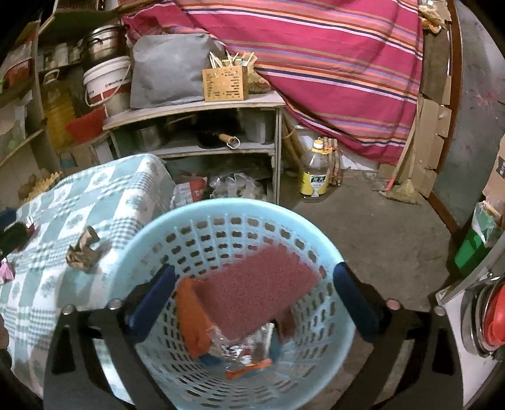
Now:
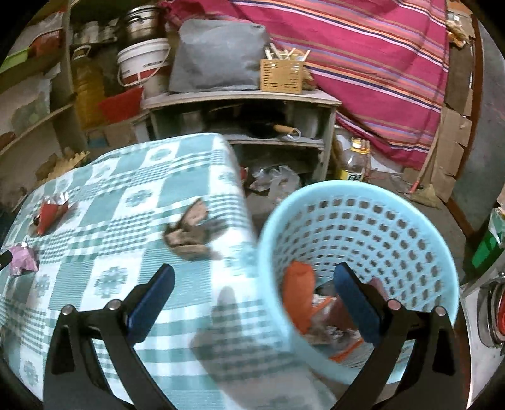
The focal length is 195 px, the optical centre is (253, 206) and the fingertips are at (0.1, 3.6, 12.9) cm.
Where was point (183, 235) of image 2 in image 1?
[73, 255]
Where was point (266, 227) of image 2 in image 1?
[122, 251]
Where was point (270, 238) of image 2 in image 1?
[121, 260]
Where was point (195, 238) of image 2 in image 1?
[80, 257]
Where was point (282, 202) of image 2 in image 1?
[143, 228]
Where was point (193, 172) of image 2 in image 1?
[113, 196]
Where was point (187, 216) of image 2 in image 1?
[80, 240]
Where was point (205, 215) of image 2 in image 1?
[90, 239]
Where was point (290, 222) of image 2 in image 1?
[160, 244]
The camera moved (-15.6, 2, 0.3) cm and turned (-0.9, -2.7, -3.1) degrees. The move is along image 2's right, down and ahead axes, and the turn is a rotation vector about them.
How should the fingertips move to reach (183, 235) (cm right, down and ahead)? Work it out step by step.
Same point in image 1: (73, 255)
Lens distortion: too large to triangulate
Depth ≈ 16.4 cm
Right of the camera ≈ -6.2 cm
Down from the camera ≈ 2.6 cm
Offset = (right, down, depth) - fingertips = (-6.2, 2.6, 16.4) - (0.1, 3.6, 12.9) = (-6.3, -1.0, 3.5) cm
Between the fingers? no
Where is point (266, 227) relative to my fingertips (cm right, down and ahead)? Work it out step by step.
Same point in image 1: (122, 251)
Lens distortion: too large to triangulate
Depth ≈ 18.6 cm
Right of the camera = (x - centre x) * depth / focal length = (266 - 253) * 18.6 / 195 = 1.2 cm
Down from the camera = (y - centre y) * depth / focal length = (227 - 206) * 18.6 / 195 = 2.0 cm
Offset = (right, down, depth) - fingertips = (1.2, 2.0, 18.6) - (0.1, 3.6, 12.9) = (1.1, -1.6, 5.7) cm
Between the fingers? no
